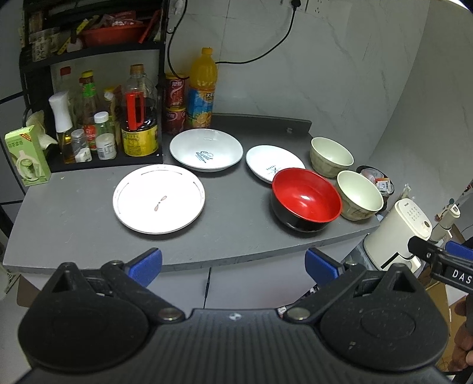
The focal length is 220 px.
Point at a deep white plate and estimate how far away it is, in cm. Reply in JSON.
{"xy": [206, 149], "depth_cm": 62.1}
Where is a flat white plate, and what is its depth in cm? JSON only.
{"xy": [159, 202], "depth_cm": 45.7}
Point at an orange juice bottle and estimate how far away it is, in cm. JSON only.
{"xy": [202, 89], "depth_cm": 56.2}
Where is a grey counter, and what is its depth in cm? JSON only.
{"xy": [68, 213], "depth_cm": 39.0}
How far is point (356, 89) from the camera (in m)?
0.758
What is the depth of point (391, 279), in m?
0.073
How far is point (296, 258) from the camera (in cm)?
50.0
